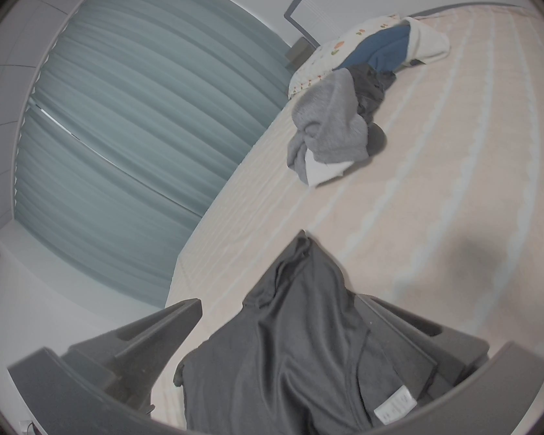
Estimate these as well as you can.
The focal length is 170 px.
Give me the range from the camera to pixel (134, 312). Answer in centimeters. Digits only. 162.7
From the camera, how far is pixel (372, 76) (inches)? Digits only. 10.4
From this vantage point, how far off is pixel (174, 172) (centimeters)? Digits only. 128.4
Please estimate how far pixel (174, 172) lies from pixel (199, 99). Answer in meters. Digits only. 0.627
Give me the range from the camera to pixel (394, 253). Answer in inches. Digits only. 5.8
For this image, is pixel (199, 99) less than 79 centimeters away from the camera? no
